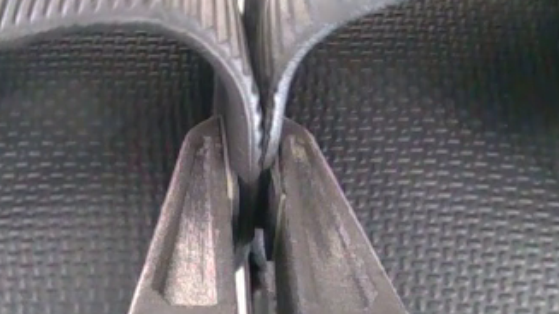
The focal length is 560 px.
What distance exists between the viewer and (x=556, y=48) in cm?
17.8

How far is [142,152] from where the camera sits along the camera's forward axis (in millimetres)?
151

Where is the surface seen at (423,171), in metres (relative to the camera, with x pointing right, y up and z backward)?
(0.039, -0.004, -0.162)

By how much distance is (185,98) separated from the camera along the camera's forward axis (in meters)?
0.154

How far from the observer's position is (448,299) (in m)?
0.150

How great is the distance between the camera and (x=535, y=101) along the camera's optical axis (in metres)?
0.173

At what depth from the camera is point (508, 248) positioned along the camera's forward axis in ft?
0.517

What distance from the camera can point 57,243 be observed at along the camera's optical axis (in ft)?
0.463

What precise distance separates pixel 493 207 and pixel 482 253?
1.4 cm

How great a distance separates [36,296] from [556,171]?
146 mm

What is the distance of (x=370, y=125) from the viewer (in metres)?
0.164

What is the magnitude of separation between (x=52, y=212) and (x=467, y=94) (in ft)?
0.403

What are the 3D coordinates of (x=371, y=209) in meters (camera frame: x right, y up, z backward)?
(0.024, -0.014, -0.156)

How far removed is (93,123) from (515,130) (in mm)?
120

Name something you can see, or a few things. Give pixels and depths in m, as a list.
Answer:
- slippers (5, 166): 0.146 m
